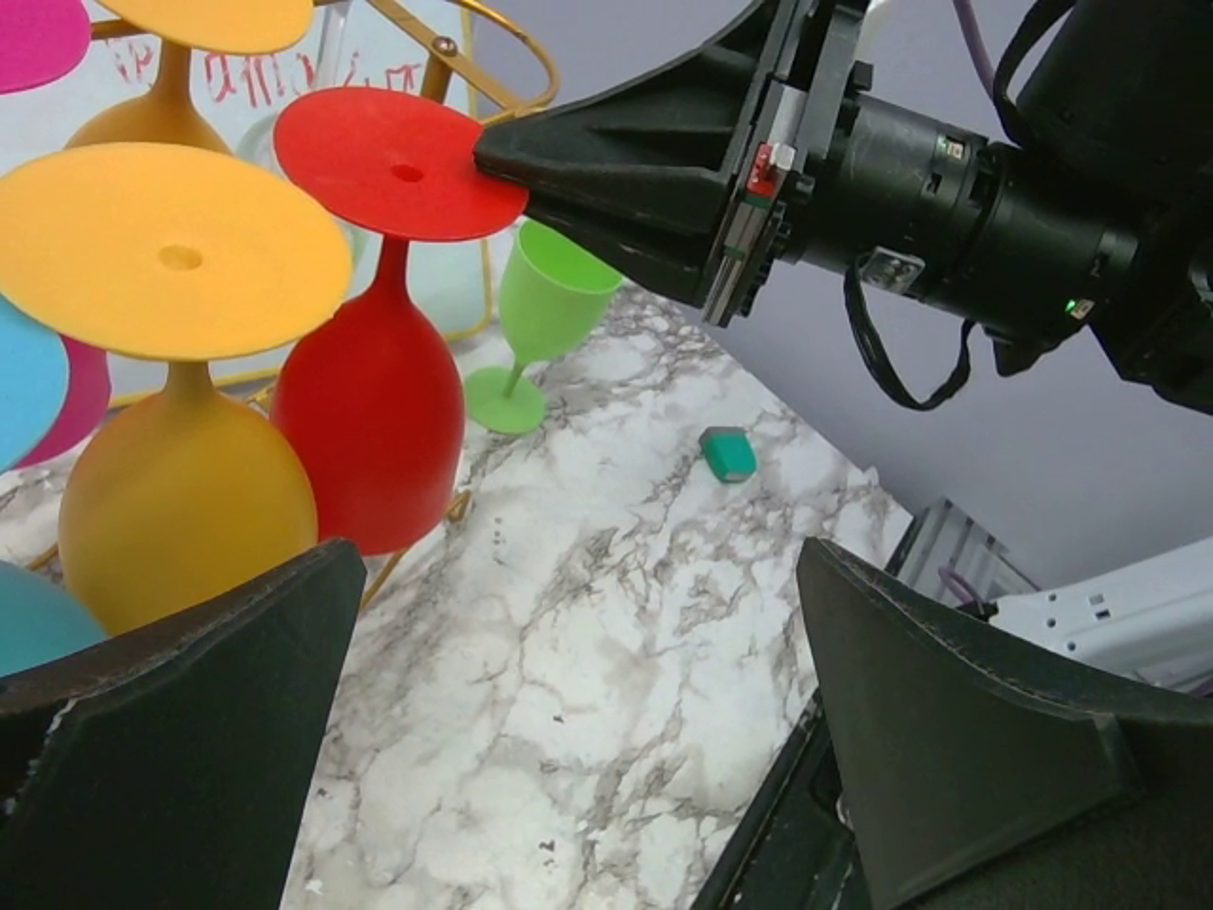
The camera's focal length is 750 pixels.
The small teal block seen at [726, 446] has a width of five centimetres.
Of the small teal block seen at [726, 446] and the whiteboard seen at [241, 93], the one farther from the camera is the small teal block.
